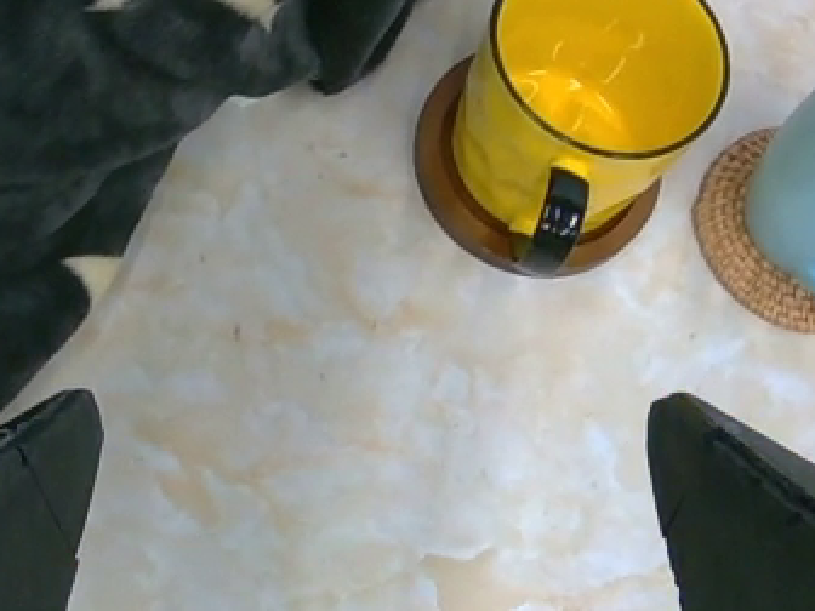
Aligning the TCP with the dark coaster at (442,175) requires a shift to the right.
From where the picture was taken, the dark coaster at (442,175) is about 16 inches away.
